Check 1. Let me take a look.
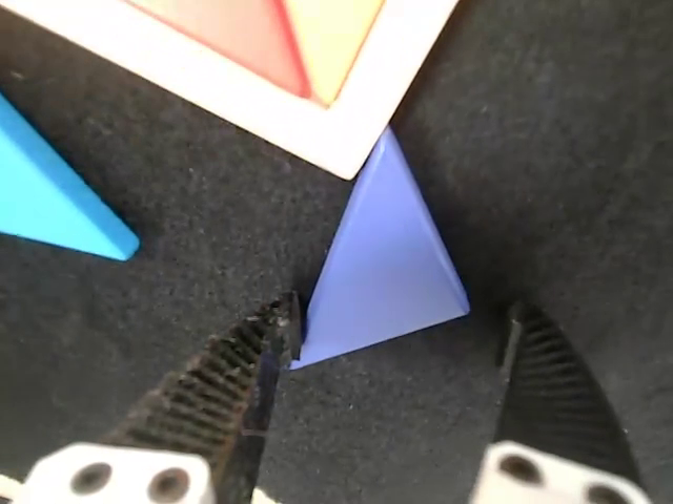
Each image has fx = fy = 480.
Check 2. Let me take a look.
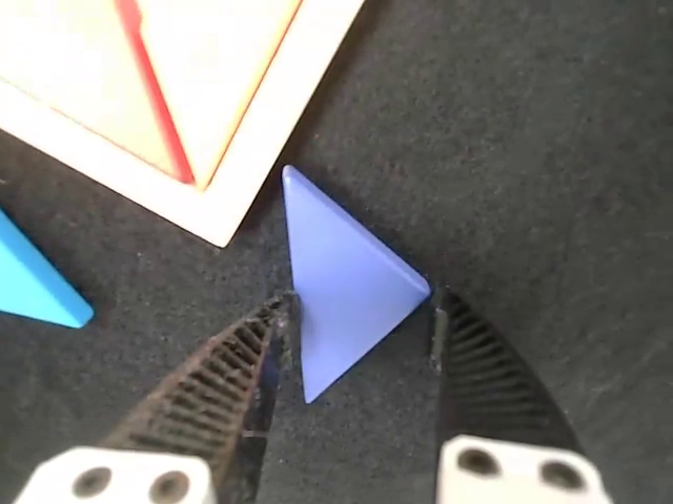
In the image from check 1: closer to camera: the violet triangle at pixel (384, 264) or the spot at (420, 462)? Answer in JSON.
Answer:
{"result": "violet triangle at pixel (384, 264)"}
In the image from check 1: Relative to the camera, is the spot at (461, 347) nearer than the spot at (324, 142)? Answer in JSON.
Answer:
{"result": false}
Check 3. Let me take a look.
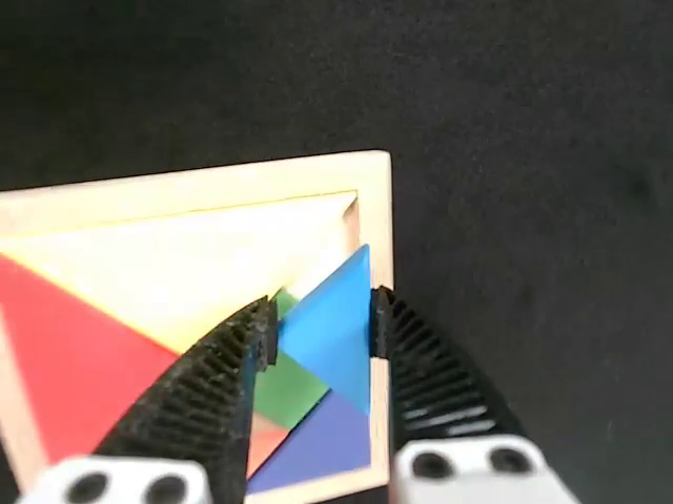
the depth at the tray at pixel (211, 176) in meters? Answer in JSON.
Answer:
{"result_m": 0.138}
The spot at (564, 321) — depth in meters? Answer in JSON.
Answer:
{"result_m": 0.192}
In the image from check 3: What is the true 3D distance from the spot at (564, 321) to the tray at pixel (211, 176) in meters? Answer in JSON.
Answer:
{"result_m": 0.148}
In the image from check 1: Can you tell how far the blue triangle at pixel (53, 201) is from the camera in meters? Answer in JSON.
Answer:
{"result_m": 0.097}
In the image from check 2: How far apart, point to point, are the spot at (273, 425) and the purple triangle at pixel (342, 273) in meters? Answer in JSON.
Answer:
{"result_m": 0.060}
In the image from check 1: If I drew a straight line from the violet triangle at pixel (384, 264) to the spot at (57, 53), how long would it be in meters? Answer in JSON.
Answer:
{"result_m": 0.077}
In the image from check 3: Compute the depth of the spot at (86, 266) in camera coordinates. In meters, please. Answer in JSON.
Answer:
{"result_m": 0.137}
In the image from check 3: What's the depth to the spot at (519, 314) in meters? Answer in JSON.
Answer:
{"result_m": 0.186}
